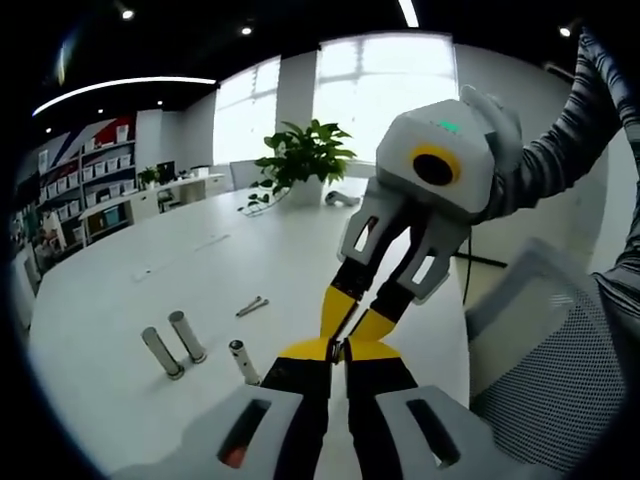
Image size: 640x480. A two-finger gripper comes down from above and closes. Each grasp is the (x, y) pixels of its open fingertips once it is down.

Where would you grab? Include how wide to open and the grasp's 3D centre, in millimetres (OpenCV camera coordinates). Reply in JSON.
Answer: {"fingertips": [[171, 344], [201, 329]], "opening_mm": 43, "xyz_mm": [-161, 101, 175]}

